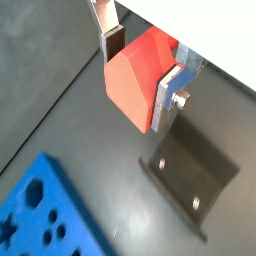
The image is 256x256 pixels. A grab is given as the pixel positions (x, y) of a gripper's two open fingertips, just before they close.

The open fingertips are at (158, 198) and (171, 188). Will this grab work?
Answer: Yes

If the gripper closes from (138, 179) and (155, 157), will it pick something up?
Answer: No

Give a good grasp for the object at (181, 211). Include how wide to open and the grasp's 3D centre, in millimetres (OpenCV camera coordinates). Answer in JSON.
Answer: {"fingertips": [[162, 206], [173, 189]], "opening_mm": 28, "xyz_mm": [72, 86, 262]}

